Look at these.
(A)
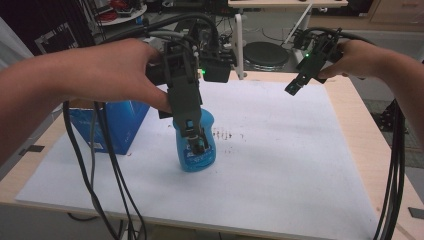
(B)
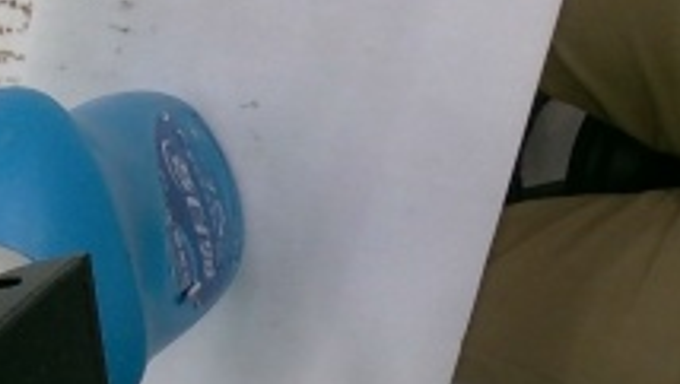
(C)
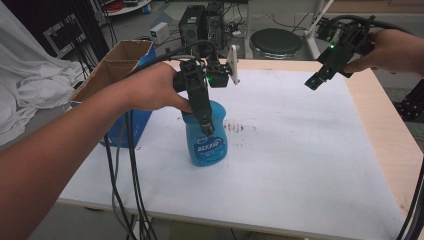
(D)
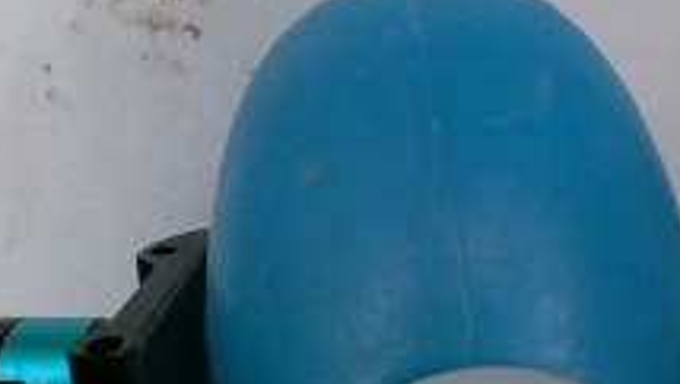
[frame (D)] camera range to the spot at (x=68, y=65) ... 0.226 metres.
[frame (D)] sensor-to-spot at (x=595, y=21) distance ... 0.215 metres.
